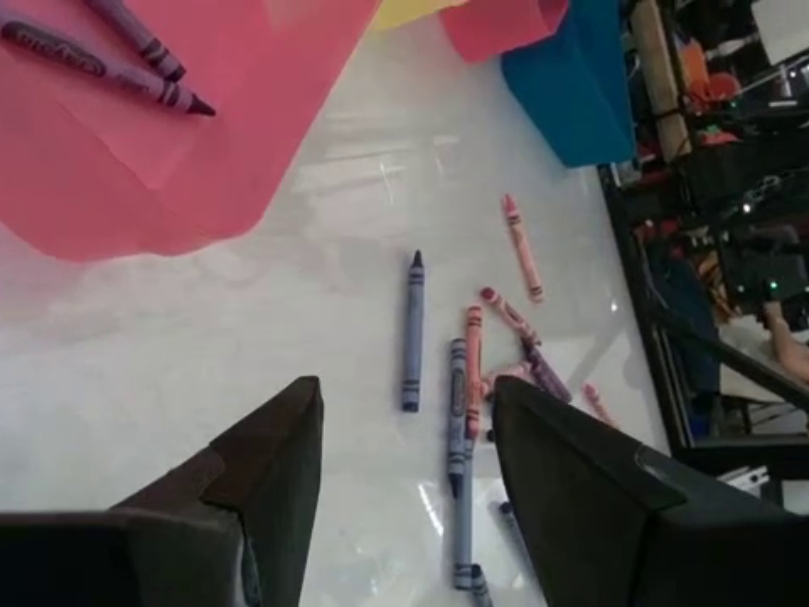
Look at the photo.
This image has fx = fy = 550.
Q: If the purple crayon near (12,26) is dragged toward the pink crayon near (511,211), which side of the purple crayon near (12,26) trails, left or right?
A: left
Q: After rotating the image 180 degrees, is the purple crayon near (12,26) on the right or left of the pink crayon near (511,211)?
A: right
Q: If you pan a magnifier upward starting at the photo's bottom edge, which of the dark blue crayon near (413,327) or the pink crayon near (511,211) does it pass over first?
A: the dark blue crayon
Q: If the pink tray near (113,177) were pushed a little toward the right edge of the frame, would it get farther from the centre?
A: no
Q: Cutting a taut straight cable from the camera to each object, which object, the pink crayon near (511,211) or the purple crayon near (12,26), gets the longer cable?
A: the pink crayon
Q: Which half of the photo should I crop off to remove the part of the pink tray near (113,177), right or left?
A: left
